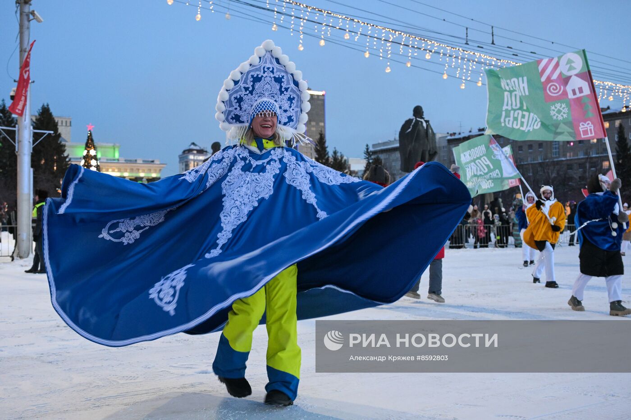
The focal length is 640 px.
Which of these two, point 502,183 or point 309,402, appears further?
point 502,183

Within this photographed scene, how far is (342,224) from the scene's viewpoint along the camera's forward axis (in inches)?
137

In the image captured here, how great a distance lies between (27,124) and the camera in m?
17.4

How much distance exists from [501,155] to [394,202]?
1443 centimetres

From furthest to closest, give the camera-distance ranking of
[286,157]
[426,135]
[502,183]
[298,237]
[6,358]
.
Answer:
1. [502,183]
2. [426,135]
3. [6,358]
4. [286,157]
5. [298,237]

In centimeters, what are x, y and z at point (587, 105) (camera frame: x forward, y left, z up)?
(1166, -493, 190)

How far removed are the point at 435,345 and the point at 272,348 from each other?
7.46 feet

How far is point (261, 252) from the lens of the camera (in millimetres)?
3457

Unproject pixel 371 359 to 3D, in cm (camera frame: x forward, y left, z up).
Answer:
(495, -43, -115)

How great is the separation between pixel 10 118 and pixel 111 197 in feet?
232

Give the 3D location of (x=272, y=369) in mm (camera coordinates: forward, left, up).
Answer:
(3643, 246, -906)

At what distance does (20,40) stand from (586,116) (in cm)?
1457

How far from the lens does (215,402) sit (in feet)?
12.2

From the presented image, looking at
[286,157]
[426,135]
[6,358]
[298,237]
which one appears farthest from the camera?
[426,135]

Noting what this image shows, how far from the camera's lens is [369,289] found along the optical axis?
430 centimetres

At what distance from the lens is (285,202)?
3.92 m

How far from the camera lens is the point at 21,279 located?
1194 cm

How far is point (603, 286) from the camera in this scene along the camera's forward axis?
1045 centimetres

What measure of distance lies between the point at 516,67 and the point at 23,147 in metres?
12.7

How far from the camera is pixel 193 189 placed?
13.1ft

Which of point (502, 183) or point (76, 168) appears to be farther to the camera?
point (502, 183)

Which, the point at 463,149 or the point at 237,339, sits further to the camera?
the point at 463,149

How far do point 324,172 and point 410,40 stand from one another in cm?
1383
